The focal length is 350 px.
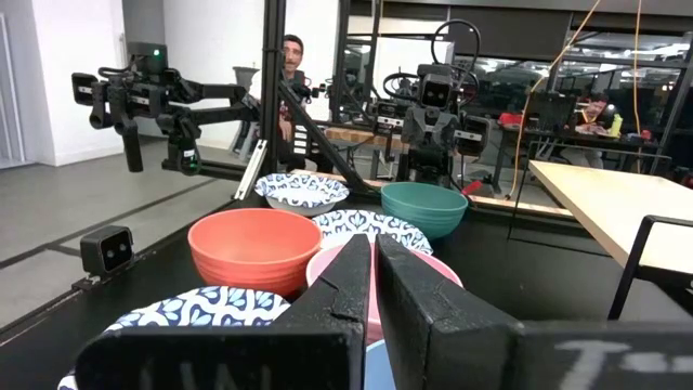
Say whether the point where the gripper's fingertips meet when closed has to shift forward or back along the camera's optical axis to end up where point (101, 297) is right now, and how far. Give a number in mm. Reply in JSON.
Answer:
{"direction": "forward", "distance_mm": 283}

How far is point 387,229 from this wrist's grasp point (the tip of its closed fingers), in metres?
0.433

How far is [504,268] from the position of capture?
0.517 meters

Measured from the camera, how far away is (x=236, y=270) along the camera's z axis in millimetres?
359

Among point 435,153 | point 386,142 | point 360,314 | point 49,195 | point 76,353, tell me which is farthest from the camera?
point 49,195

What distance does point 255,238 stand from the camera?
48.2cm

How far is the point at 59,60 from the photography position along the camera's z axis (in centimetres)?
315.2

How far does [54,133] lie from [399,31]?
3.454 m

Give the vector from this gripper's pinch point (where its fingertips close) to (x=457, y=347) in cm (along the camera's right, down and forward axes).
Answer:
(0.5, 0.3, -6.1)

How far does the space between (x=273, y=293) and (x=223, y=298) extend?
5.1cm

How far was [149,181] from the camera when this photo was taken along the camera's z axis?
3.130 meters

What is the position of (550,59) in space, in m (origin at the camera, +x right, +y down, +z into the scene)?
(2.007, -1.297, 3.376)

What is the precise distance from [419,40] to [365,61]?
57.9 centimetres

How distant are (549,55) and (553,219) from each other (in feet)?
11.154

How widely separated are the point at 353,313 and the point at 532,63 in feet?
13.117

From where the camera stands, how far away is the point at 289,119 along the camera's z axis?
813mm

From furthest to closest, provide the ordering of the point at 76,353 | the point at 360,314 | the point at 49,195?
the point at 49,195 > the point at 76,353 > the point at 360,314

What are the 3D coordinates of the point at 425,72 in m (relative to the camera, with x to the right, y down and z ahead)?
(0.125, -0.187, 0.543)

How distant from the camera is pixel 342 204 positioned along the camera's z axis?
2.314ft

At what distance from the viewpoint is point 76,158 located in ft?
11.368

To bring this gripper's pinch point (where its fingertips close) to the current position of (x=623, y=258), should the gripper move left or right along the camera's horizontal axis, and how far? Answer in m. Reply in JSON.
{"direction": "right", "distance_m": 0.195}

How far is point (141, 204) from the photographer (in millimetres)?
2684

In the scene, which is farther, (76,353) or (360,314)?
(76,353)

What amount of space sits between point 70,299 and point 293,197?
36.7 centimetres

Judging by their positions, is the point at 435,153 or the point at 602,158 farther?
the point at 602,158

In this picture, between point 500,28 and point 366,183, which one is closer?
point 366,183

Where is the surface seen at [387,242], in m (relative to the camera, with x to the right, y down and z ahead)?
(0.012, 0.014, 0.097)
